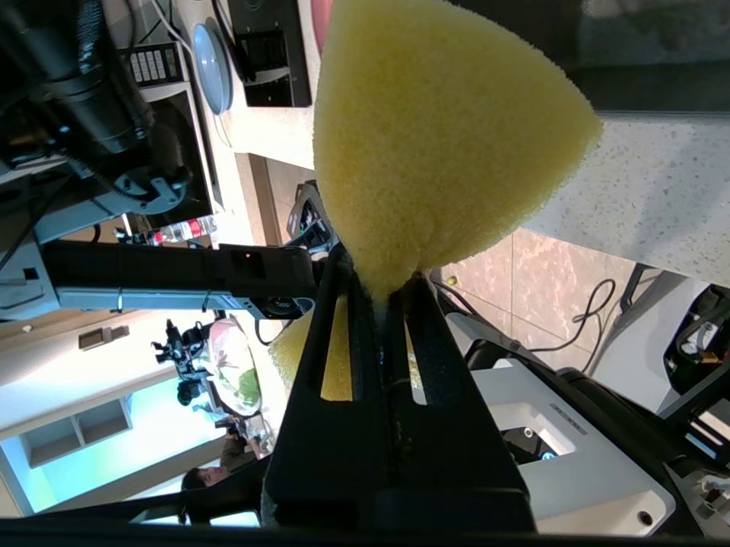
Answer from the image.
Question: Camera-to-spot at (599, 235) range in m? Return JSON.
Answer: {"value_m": 0.39}

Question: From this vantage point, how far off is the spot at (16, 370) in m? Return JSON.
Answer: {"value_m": 2.93}

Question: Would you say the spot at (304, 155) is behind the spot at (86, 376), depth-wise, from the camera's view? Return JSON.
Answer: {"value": false}

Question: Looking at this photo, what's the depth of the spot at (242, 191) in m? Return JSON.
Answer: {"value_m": 1.32}

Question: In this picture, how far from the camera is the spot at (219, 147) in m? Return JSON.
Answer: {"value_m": 1.33}

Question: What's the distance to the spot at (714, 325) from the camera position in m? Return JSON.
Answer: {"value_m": 0.98}

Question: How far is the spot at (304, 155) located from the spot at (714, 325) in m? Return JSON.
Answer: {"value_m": 0.83}

